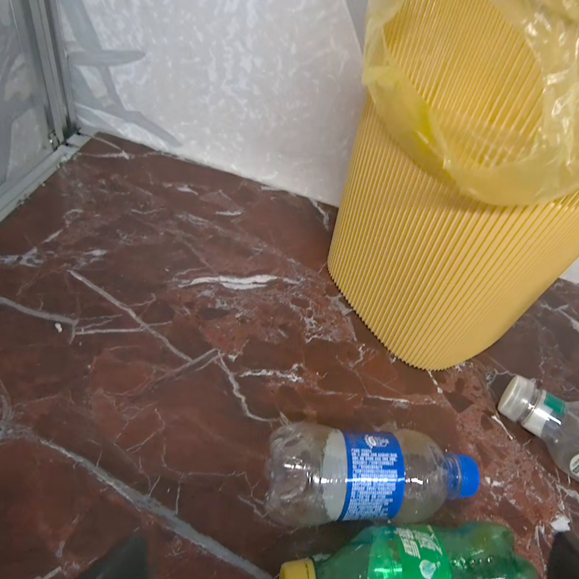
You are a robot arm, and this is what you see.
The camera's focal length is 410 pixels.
Prompt: Is the yellow ribbed bin @ (442,263) within 4 centimetres of the line the gripper points along?
Response: nope

Prompt: If the gripper travels 20 centimetres the way it's pointing, do its fingertips pass the point level with the yellow ribbed bin @ (442,263)?
Response: nope

